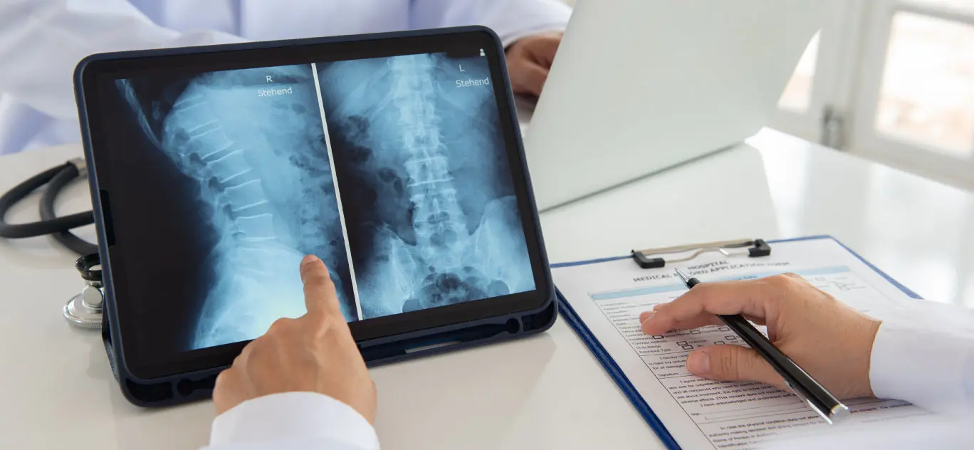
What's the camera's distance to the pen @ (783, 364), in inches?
That's 24.1 inches.
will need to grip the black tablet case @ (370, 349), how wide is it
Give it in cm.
Best guess: 28.0 centimeters.
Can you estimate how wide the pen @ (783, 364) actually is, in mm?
Somewhere near 10 millimeters.
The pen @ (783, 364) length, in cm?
About 12.8 centimeters, I think.
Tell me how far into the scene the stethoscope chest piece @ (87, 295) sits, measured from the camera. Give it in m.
0.696 meters from the camera.
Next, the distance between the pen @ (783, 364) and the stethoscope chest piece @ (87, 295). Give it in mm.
Straight line: 449 millimeters.
